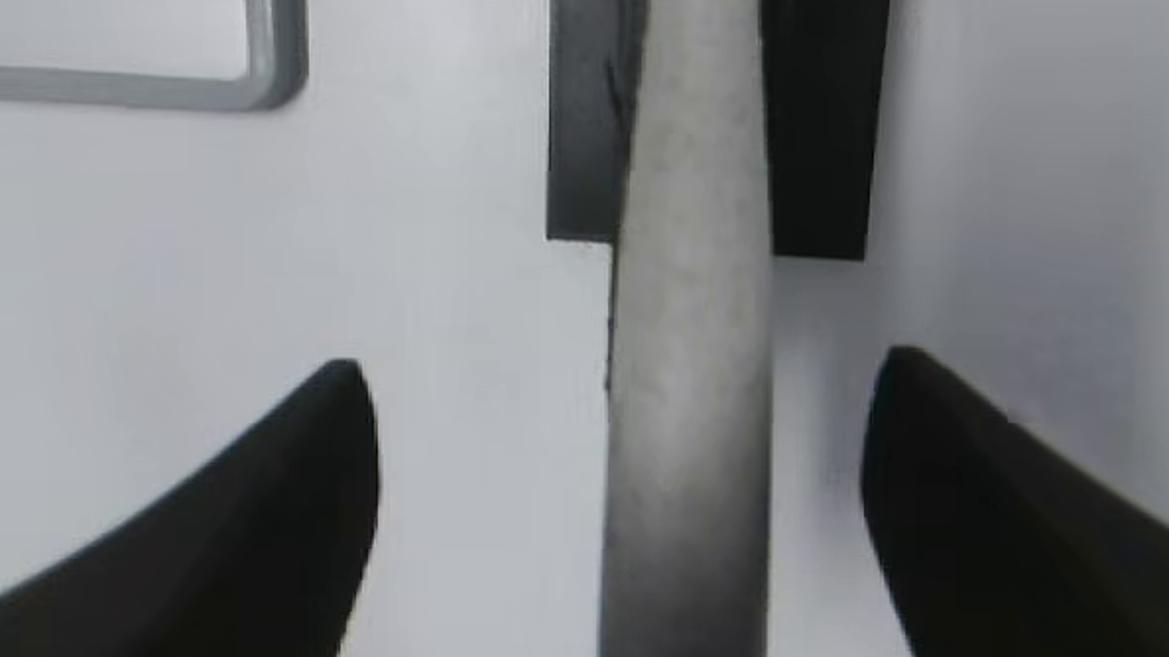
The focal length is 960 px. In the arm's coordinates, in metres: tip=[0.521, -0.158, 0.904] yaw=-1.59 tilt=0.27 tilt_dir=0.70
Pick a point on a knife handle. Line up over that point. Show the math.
Knife handle: pixel (689, 268)
Going straight down, the gripper lands at: (705, 222)
Gap right in the image ≈ 0.009 m
Gap up in the image ≈ 0.027 m (measured parallel to the ground, though from here the point appears below the landing spot)
Image right, in the arm's axes = (cos(yaw), sin(yaw)) = (cos(-1.59), sin(-1.59)) = (-0.019, -1.000)
Image up, in the arm's axes = (-sin(yaw), cos(yaw)) = (1.000, -0.019)
Move = gap right · image right + gap up · image up = 0.009 · (-0.019, -1.000) + 0.027 · (1.000, -0.019) = (0.027, -0.010) m
Target = tip + move = (0.521, -0.158) + (0.027, -0.010) = (0.548, -0.168) m
Distance to move = √(0.027² + (-0.010)²) = 0.029 m
Lined up before moving (within 0.02 m)? 0.029 ≥ 0.02, so no
